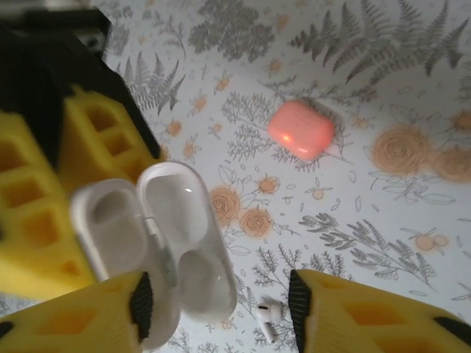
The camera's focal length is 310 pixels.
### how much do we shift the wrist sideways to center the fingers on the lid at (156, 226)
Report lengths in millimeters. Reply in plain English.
The side offset from the fingertips to the lid at (156, 226) works out to 21 millimeters to the left.

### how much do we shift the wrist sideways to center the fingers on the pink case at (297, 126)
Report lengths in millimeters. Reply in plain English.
The side offset from the fingertips to the pink case at (297, 126) works out to 75 millimeters to the right.

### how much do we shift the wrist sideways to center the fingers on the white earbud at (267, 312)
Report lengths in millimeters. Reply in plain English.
The side offset from the fingertips to the white earbud at (267, 312) works out to 43 millimeters to the right.

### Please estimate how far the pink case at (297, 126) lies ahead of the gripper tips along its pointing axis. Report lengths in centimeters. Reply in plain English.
The forward offset of the pink case at (297, 126) from the gripper's fingertips along the gripper's pointing direction is 20.8 centimeters.

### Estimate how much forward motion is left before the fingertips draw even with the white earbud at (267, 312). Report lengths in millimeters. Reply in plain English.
In the gripper's forward direction, the gap from the tips to the white earbud at (267, 312) measures 119 millimeters.

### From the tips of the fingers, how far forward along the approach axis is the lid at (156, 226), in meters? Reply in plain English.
Only counting the approach direction, the lid at (156, 226) is forward of the fingertip plane by 0.016 meters.

